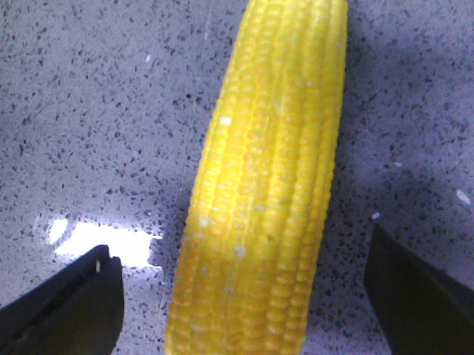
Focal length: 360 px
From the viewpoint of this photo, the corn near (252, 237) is 12 centimeters away.
